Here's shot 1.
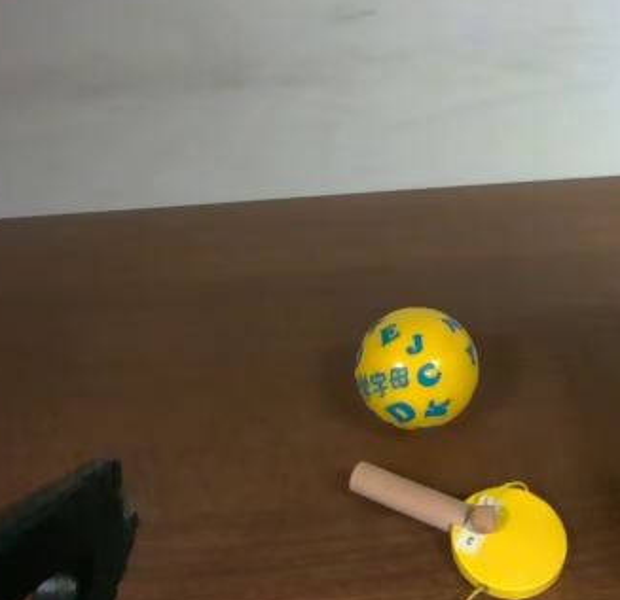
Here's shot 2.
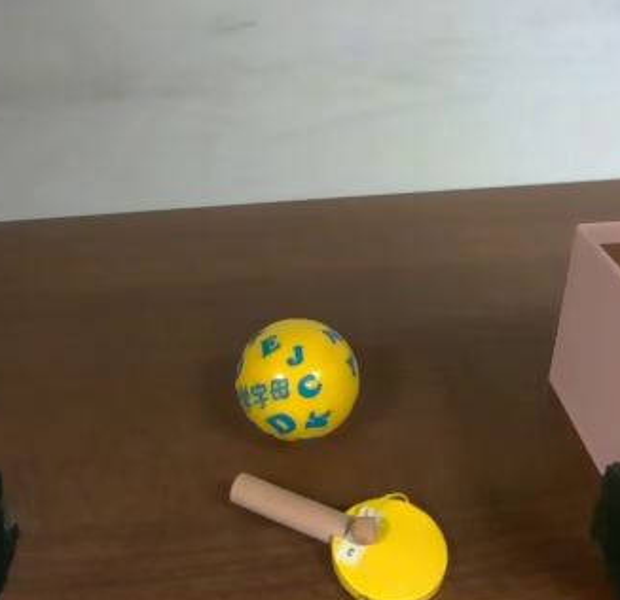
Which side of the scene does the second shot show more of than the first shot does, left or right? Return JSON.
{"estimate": "right"}
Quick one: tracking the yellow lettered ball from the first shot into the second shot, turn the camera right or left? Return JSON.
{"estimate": "left"}
